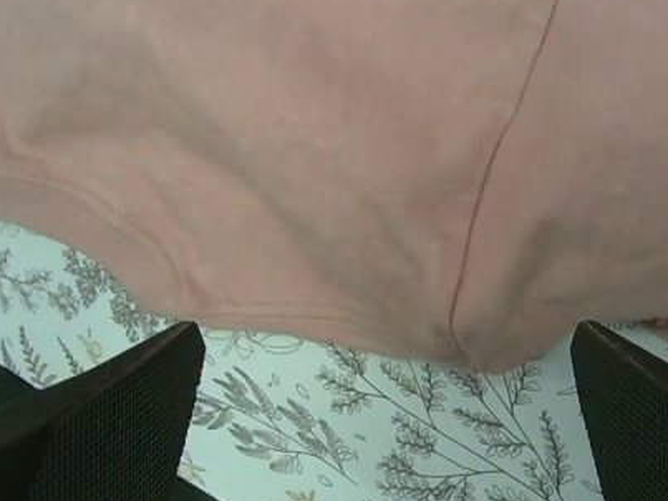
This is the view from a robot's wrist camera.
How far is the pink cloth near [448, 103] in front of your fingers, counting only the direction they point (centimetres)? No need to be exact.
8 cm
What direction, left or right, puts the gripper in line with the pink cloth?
Right
